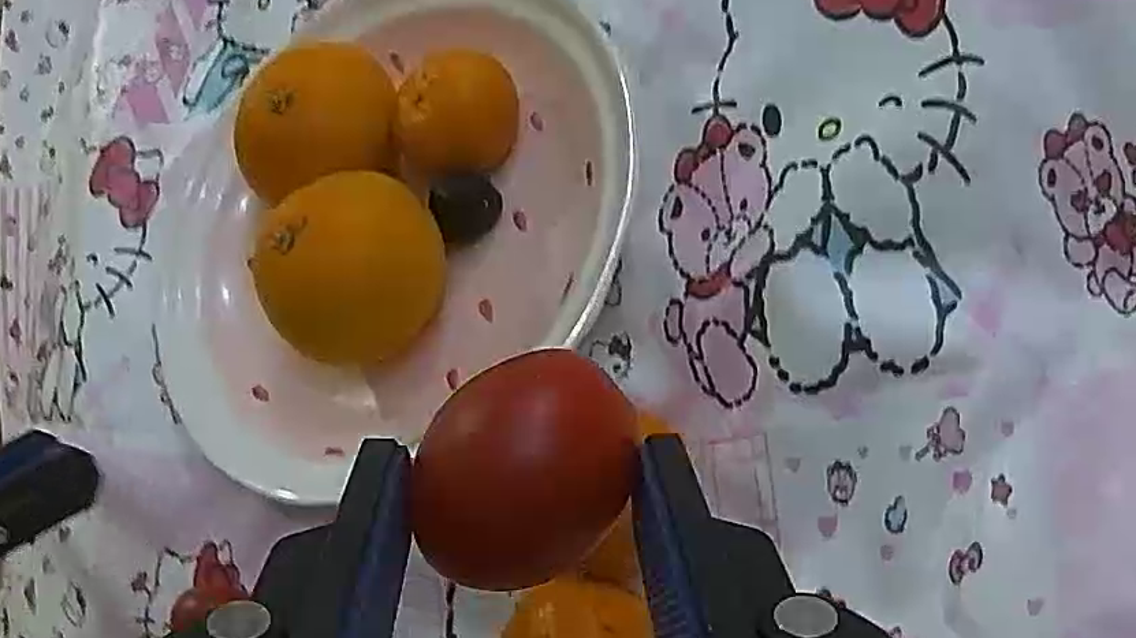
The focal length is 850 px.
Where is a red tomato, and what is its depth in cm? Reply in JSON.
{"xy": [528, 459], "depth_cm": 11.2}
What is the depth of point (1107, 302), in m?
0.172
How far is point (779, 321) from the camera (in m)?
0.204
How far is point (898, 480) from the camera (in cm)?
18.0
